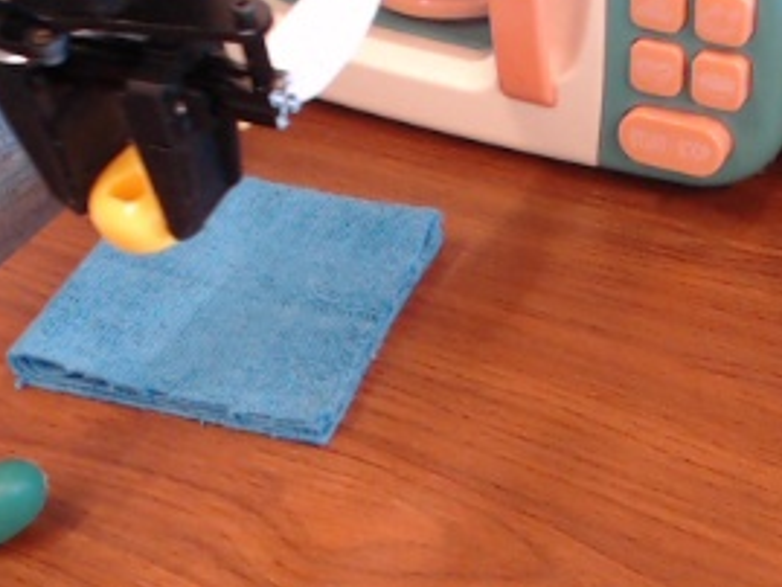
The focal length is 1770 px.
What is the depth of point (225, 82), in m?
0.422
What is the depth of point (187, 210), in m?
0.450
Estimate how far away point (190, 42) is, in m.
0.421
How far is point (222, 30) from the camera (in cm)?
40.4
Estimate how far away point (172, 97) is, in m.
0.419
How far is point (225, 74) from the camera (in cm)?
42.4
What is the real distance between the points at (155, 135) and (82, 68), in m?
0.027
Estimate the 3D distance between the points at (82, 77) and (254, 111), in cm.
4.9
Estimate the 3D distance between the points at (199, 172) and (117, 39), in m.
0.038
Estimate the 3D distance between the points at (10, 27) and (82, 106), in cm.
3.0
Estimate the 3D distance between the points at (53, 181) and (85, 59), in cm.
4.2
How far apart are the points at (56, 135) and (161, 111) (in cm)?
4.5
